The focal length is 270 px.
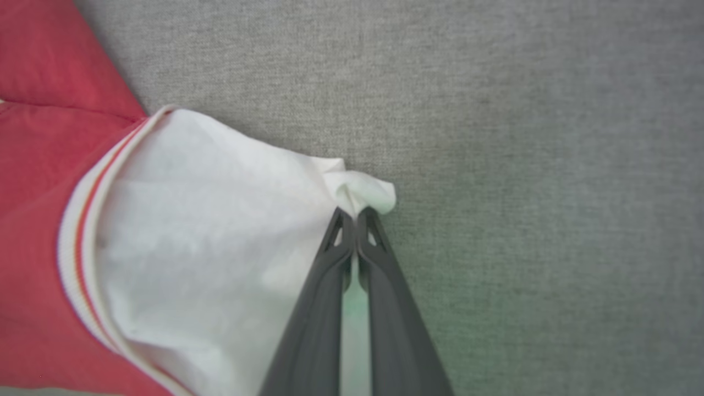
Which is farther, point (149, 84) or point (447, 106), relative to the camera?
point (149, 84)

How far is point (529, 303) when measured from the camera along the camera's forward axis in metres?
0.097

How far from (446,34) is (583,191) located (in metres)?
0.076

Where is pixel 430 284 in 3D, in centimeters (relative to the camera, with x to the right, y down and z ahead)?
(3.1, 3.5, 10.3)

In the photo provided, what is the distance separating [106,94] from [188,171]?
0.058 metres

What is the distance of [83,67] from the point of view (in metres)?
0.112

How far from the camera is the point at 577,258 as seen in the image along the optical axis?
0.307ft

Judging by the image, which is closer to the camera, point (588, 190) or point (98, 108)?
point (588, 190)

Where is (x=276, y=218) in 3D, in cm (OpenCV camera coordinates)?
(-2.7, 0.9, 10.0)

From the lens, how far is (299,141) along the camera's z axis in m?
0.108

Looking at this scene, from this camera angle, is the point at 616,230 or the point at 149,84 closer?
the point at 616,230

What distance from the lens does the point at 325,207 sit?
0.098 m

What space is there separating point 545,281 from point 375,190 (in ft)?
0.235

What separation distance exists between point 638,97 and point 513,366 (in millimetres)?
109

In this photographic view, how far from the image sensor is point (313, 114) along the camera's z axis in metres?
0.107

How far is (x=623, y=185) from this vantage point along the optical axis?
90mm

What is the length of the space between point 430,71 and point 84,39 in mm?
157

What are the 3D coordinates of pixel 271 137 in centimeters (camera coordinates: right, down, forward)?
(-3.2, -2.4, 11.0)

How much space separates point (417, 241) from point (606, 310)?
74 millimetres

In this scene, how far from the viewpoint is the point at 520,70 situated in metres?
0.094

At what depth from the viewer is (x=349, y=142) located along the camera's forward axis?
0.344 feet
